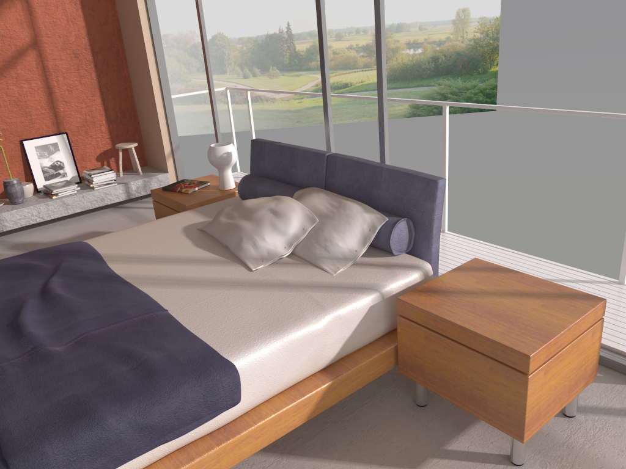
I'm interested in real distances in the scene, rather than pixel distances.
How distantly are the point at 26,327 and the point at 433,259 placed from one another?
6.14ft

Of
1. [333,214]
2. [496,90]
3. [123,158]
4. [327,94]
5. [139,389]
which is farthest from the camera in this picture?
[496,90]

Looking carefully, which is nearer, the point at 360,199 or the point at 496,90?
the point at 360,199

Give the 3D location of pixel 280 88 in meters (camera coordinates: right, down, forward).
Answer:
(-1.33, -5.97, 22.12)

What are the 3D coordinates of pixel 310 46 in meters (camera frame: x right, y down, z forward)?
(-0.08, -7.46, 21.52)

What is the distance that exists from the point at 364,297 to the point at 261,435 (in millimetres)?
714

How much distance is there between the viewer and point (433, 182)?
265 cm

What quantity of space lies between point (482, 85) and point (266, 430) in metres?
22.2

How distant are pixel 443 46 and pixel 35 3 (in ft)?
61.3

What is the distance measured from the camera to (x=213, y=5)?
68.9ft

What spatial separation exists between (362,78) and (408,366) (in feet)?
68.2

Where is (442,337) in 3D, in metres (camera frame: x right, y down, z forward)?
(0.52, 0.42, 2.19)

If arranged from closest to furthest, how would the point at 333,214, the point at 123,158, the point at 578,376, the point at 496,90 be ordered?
the point at 578,376 → the point at 333,214 → the point at 123,158 → the point at 496,90

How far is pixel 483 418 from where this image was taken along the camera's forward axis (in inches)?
84.1

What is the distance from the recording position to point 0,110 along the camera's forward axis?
5.36m

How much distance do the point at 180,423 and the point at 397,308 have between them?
1.02m

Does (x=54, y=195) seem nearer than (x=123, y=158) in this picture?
Yes

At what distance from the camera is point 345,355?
7.83 feet

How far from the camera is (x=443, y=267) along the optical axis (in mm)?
3691

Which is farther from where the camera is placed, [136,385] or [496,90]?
[496,90]

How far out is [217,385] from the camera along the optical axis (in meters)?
1.91

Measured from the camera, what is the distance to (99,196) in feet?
18.4

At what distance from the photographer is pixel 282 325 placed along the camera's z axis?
2.19 m
